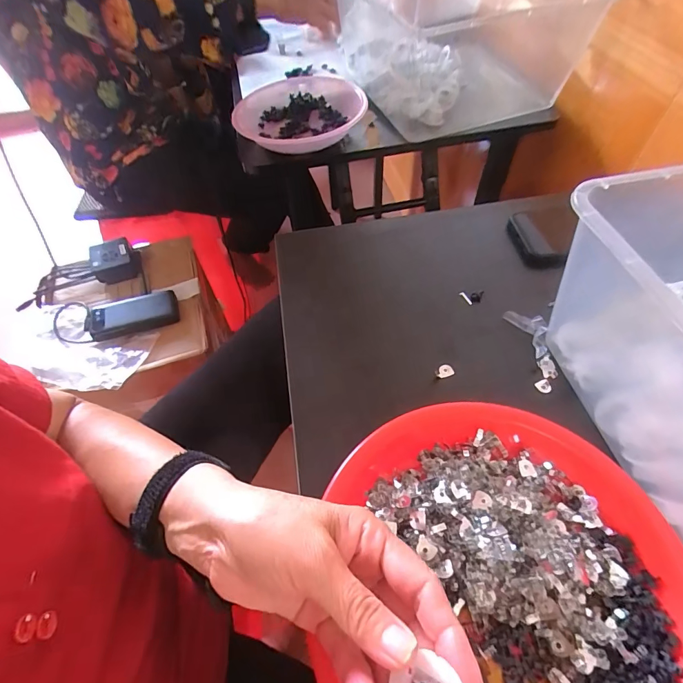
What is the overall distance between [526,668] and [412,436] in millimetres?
148

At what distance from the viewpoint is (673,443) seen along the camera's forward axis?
0.28 meters

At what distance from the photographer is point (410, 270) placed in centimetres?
41.8

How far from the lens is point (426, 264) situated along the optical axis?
424mm

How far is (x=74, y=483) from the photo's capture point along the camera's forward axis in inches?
10.42

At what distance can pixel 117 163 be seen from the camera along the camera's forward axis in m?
0.76

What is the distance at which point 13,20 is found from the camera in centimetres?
58.0

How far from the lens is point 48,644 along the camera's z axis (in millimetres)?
209

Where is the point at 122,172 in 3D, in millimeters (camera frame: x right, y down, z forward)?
(-435, -336, 774)

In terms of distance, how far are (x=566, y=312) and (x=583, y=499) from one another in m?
0.15

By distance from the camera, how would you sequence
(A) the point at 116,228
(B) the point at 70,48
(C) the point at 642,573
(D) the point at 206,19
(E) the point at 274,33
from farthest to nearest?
(A) the point at 116,228 > (E) the point at 274,33 > (B) the point at 70,48 > (D) the point at 206,19 > (C) the point at 642,573

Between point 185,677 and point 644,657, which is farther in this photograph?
point 185,677

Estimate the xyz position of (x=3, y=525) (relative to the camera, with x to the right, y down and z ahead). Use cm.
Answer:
(-18.2, 9.9, 20.9)

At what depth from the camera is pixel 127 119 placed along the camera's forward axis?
71.2cm

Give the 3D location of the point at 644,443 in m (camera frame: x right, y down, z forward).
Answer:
(0.221, 0.074, 0.285)

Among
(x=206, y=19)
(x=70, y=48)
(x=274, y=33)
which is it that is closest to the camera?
(x=206, y=19)

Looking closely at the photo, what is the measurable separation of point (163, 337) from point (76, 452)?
17.79 inches

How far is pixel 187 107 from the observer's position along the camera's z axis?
87.0 centimetres

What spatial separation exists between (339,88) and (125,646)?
0.69 m

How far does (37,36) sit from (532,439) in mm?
877

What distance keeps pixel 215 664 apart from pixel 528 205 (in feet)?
1.94

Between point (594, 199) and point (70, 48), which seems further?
point (70, 48)
